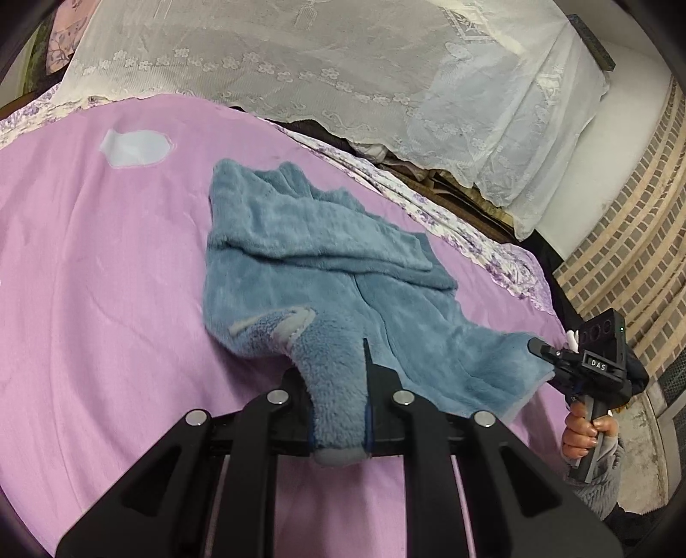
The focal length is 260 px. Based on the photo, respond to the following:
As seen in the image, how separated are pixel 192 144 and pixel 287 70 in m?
0.415

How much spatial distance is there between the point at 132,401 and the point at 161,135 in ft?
1.514

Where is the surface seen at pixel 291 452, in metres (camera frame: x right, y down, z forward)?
(-0.014, 0.051, 0.066)

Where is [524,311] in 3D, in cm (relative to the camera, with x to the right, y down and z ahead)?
(47.4, 7.6, 55.4)

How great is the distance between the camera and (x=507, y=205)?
0.852 m

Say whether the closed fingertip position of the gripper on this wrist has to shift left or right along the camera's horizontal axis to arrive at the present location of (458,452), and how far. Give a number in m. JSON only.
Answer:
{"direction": "right", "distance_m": 0.038}

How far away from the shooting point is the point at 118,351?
0.125 m

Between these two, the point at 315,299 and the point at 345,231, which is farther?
the point at 345,231

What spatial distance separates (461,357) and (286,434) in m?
0.266

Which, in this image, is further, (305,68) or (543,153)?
(543,153)

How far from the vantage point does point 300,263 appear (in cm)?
27.2

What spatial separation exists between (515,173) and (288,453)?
41.23 inches

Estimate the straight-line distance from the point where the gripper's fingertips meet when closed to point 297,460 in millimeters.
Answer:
84

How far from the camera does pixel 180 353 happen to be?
15.3cm

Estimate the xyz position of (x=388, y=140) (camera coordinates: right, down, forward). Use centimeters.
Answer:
(14.9, -43.0, 71.0)

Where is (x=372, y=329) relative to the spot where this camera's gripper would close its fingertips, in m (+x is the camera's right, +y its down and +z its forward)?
(0.032, 0.011, 0.125)

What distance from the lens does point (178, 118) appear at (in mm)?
417

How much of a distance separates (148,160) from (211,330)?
305mm

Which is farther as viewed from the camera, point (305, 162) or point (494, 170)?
point (494, 170)

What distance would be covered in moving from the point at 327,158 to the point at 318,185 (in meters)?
0.169

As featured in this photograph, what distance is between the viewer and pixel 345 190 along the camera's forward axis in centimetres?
44.2

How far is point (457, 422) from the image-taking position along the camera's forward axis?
71 millimetres

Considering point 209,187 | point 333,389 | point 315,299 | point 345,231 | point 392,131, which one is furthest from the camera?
point 392,131

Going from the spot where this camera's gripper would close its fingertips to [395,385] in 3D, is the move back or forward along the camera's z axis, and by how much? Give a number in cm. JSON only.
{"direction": "back", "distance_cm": 4.5}

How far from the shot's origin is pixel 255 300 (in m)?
0.206

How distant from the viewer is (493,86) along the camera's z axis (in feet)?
1.819

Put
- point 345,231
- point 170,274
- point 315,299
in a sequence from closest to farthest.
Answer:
1. point 170,274
2. point 315,299
3. point 345,231
